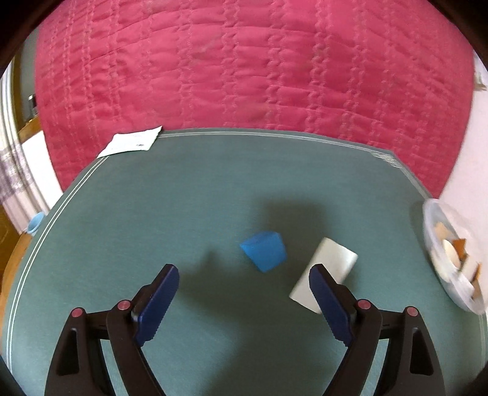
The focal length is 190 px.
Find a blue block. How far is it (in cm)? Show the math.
Location: (264, 250)
Opposite edges: (251, 260), (282, 239)
Apparent size = sqrt((282 - 251)**2 + (260 - 239)**2) = 37 px
Physical size ~ 3.3 cm
Distance = focal length * physical size / apparent size = 190 * 3.3 / 37 = 16.9 cm
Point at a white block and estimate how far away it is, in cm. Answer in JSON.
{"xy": [332, 259], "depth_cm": 13.3}
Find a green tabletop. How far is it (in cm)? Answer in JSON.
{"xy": [152, 213], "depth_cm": 20.8}
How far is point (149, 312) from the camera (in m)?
0.067
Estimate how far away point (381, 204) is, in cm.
23.8
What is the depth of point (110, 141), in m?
0.402
